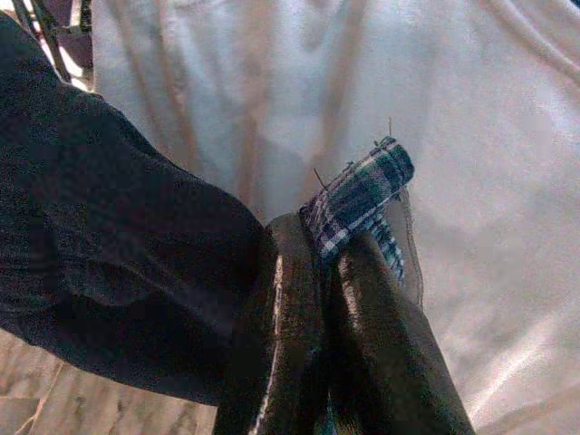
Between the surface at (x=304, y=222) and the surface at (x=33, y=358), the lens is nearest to the surface at (x=304, y=222).
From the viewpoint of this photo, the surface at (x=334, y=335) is 6.4 cm away.
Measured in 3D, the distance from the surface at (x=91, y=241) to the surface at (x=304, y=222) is 5.6 cm.
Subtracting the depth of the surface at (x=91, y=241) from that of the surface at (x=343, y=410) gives -3.4 cm.
